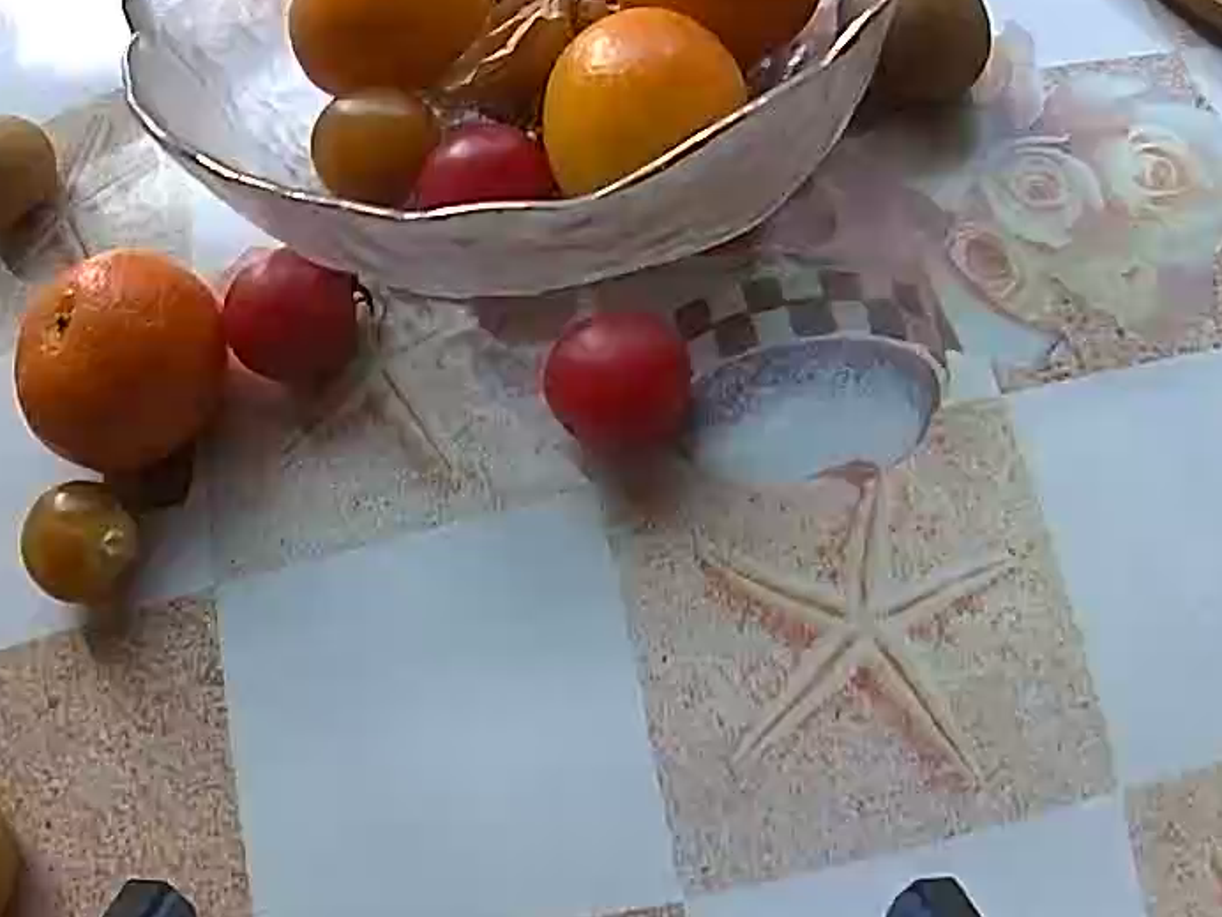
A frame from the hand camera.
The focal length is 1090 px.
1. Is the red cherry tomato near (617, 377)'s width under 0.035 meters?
Yep.
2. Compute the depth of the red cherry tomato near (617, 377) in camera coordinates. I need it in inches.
Roughly 6.0 inches from the viewpoint.
